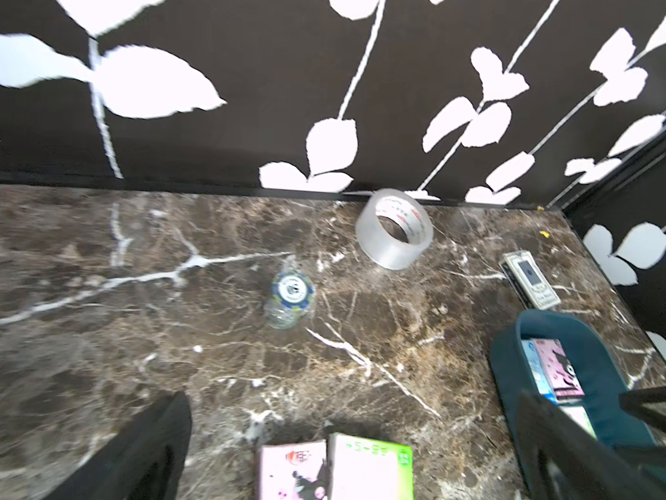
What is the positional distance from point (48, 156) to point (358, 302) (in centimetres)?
35.6

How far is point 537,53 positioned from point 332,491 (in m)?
0.494

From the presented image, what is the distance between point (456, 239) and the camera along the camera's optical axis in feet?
1.720

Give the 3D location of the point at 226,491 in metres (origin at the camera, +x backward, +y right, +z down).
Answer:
(-0.272, -0.080, 0.172)

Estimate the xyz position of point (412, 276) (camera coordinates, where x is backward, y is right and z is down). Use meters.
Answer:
(-0.448, 0.111, 0.032)

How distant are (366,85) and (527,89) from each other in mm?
241

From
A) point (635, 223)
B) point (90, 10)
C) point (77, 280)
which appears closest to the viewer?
point (90, 10)

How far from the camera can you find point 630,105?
49.5 cm

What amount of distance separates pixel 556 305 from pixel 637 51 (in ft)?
1.213

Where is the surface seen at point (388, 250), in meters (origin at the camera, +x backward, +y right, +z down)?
(-0.418, 0.072, 0.000)

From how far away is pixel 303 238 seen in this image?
0.416 meters

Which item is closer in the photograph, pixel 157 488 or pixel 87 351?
pixel 157 488

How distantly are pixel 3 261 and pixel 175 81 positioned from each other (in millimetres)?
203

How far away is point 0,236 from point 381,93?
0.390 meters

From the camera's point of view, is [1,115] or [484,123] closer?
[1,115]

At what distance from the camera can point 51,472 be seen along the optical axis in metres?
0.245

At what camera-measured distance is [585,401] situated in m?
0.428

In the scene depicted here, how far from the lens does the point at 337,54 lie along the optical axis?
1.073 feet

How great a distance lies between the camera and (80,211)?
0.338m

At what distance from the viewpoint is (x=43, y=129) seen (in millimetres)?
328

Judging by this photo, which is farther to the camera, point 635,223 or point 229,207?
point 635,223

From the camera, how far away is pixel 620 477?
63mm

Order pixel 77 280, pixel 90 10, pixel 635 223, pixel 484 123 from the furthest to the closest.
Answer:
pixel 635 223 → pixel 484 123 → pixel 77 280 → pixel 90 10
